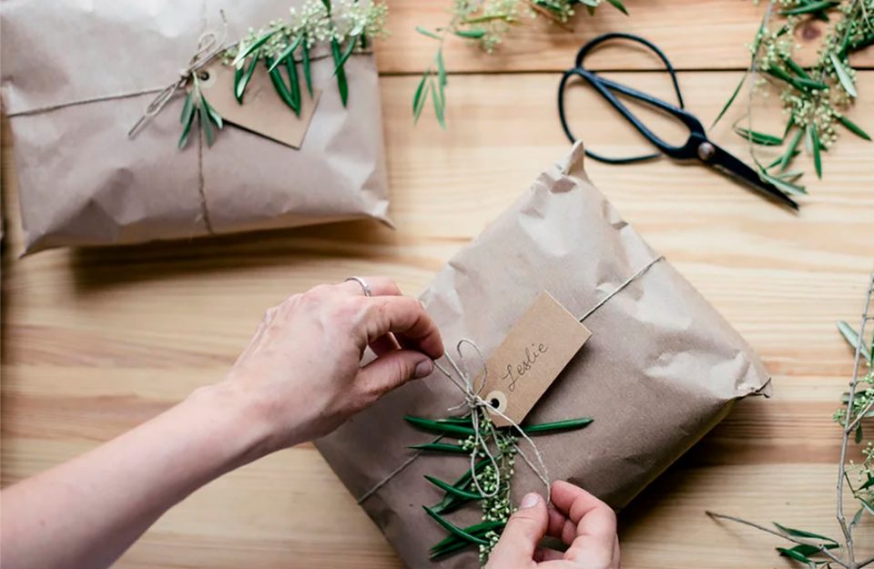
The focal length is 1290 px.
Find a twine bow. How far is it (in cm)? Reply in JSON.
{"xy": [476, 423], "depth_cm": 85.6}
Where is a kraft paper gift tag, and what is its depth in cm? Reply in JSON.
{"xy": [531, 359], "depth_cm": 85.2}
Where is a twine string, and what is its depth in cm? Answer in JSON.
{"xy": [480, 402], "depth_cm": 85.9}
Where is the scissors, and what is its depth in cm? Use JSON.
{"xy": [680, 114], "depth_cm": 93.1}
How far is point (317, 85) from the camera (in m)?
0.93
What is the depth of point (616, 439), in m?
0.85
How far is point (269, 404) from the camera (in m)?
0.78
